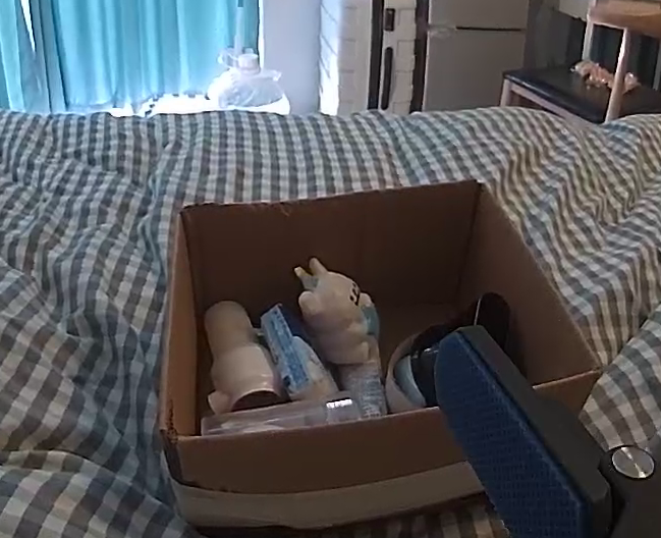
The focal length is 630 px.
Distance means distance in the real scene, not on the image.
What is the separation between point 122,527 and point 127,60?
236.2 centimetres

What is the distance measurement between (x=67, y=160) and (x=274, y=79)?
1.310 m

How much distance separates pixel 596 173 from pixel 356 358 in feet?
1.378

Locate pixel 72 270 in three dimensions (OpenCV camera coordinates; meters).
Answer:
(-0.201, 0.005, 0.463)

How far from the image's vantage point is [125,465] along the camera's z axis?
0.342 metres

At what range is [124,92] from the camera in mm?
2382

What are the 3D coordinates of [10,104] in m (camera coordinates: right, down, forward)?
(-1.048, -0.527, 1.817)

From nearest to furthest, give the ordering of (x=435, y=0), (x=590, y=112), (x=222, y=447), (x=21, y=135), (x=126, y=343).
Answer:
1. (x=222, y=447)
2. (x=126, y=343)
3. (x=21, y=135)
4. (x=590, y=112)
5. (x=435, y=0)

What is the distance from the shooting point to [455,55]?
6.705 feet

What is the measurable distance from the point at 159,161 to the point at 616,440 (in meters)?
0.516

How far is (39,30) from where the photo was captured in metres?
2.096

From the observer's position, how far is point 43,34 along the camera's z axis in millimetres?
2110

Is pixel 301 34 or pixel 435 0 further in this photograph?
pixel 301 34

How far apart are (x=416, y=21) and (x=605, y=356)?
5.920 ft

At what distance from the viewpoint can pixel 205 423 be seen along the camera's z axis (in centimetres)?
34.2

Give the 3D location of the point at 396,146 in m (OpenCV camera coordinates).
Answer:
(0.078, -0.137, 0.706)

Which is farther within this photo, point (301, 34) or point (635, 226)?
point (301, 34)

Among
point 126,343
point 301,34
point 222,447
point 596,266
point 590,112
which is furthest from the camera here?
point 301,34

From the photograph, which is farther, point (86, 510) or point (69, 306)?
point (69, 306)

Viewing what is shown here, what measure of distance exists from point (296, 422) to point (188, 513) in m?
0.077

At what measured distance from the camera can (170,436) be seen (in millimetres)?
264

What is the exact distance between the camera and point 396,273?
18.27 inches

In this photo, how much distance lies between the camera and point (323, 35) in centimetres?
222.0
